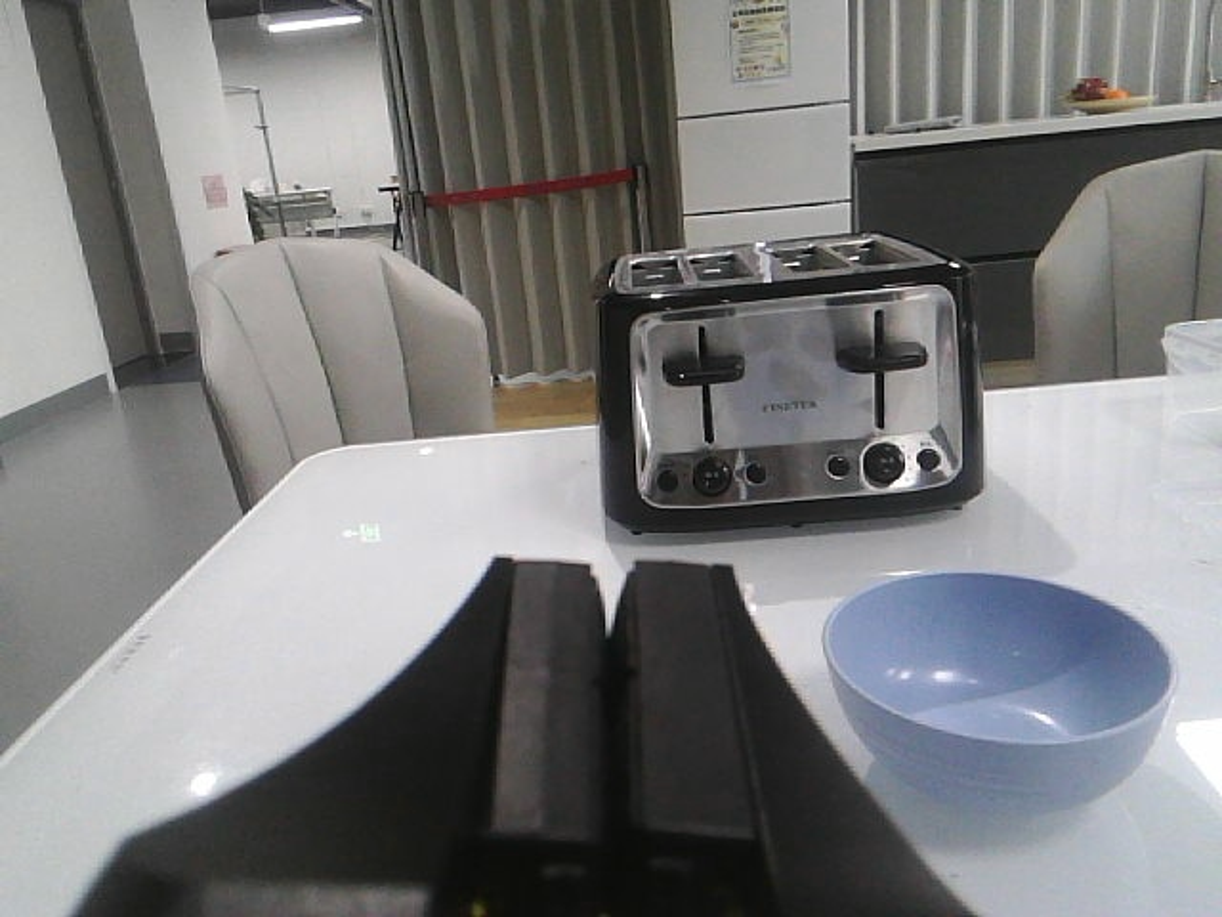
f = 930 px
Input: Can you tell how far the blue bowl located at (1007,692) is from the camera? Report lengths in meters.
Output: 0.438 meters.
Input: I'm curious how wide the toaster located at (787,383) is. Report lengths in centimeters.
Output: 25.3 centimeters.
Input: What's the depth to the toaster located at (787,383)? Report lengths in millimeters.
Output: 623 millimeters.
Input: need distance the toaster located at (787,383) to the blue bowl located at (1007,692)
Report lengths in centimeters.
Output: 24.8 centimeters.
